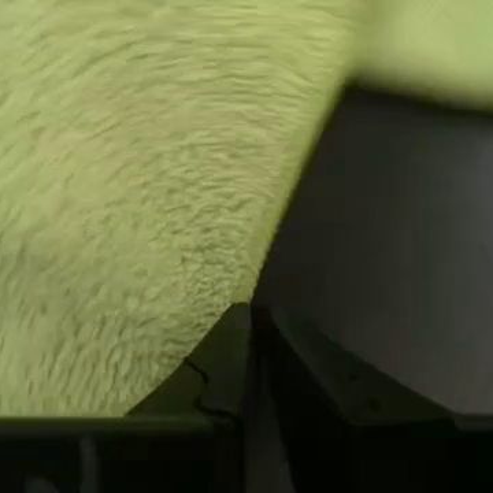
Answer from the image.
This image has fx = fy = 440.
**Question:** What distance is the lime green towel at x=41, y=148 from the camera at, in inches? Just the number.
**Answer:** 3.6

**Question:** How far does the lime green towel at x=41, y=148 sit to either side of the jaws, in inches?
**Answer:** 1.8 left

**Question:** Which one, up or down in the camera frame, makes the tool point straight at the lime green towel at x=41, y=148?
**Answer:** up

